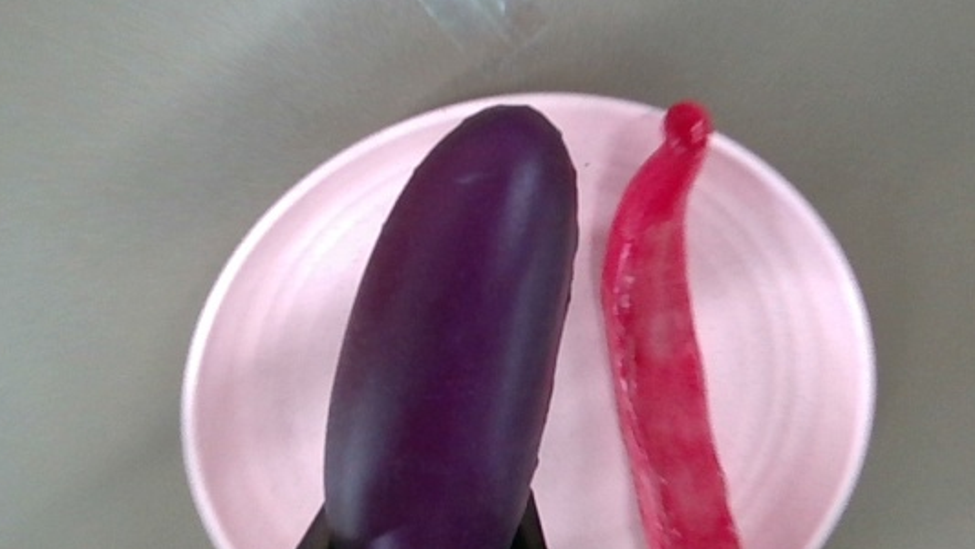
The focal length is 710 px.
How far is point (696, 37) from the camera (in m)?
0.197
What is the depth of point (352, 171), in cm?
18.6
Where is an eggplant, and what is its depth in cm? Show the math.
Pixel: (454, 332)
Edges: (334, 377), (545, 417)
Size in pixels = sqrt((545 - 334)^2 + (417 - 377)^2) = 215 px
Physical size ≈ 3.8 cm
Depth = focal length * physical size / size in pixels = 710 * 3.8 / 215 = 12.5 cm
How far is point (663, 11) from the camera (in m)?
0.195
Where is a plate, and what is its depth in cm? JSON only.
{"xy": [783, 332], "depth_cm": 20.9}
